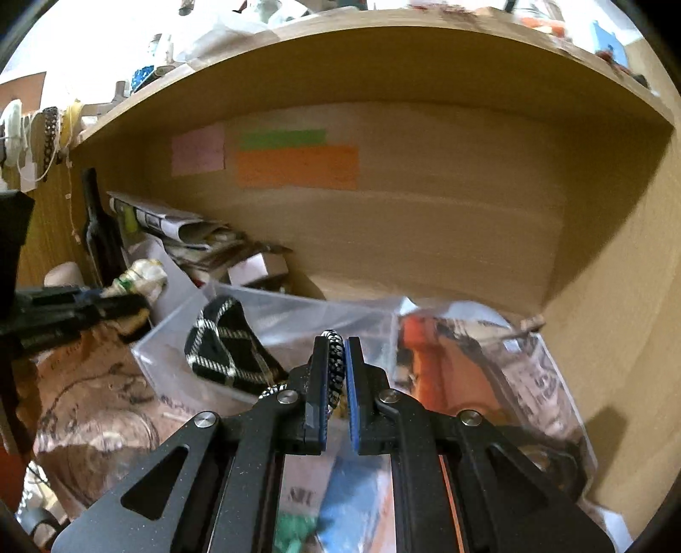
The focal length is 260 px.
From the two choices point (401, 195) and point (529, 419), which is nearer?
point (529, 419)

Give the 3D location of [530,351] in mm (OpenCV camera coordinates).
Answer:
(309, 110, 321)

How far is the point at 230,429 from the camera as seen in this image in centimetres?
6.3

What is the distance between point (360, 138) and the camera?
1.060 ft

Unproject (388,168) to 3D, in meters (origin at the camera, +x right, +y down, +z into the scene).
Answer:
(0.074, -0.155, 0.331)

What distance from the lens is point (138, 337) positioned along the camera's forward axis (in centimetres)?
33.8

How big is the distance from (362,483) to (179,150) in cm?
60.1

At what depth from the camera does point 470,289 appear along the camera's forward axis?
363 mm

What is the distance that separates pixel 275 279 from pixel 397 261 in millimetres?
193

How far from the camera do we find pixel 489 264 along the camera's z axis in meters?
0.338

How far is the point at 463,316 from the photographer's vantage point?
1.259 feet

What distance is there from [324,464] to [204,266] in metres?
0.313

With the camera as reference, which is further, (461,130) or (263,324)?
(263,324)

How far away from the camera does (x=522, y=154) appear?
10.01 inches

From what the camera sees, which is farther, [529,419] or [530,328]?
[530,328]

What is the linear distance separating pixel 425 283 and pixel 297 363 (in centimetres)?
22.1

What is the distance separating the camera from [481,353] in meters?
0.340
